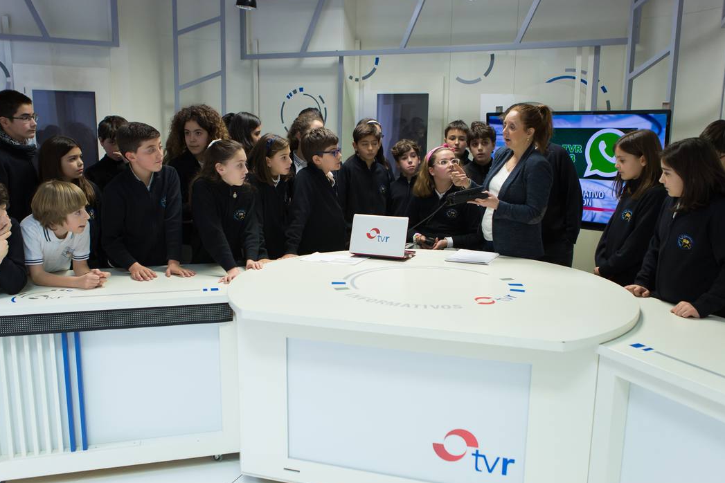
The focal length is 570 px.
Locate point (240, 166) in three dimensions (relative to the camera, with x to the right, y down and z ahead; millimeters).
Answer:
(-604, -372, 2813)

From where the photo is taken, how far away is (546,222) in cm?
316

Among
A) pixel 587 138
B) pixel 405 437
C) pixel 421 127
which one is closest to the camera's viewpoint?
pixel 405 437

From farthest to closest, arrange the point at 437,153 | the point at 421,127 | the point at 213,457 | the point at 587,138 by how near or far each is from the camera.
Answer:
1. the point at 421,127
2. the point at 587,138
3. the point at 437,153
4. the point at 213,457

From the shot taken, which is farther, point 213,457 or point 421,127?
point 421,127

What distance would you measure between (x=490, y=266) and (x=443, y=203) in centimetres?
61

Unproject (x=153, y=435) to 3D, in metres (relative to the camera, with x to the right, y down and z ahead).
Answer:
(-0.90, 0.83, 2.41)

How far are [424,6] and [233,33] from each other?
2026 mm

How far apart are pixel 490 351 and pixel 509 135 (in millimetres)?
1315

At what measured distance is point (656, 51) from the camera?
15.7 ft

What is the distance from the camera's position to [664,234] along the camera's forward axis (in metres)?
2.39

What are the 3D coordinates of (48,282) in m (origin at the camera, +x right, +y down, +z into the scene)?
(-1.36, 0.18, 2.45)

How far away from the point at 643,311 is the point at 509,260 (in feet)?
2.57

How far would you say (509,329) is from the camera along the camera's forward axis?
1.79 m

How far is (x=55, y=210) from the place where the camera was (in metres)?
2.45

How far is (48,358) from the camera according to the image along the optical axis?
2284mm

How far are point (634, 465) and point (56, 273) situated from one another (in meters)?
2.53

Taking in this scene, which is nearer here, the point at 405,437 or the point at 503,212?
the point at 405,437

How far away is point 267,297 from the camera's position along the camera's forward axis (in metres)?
2.13

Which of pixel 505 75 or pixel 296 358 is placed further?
pixel 505 75

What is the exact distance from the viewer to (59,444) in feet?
7.60

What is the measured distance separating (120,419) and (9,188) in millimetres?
1369

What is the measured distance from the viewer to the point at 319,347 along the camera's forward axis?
6.92ft
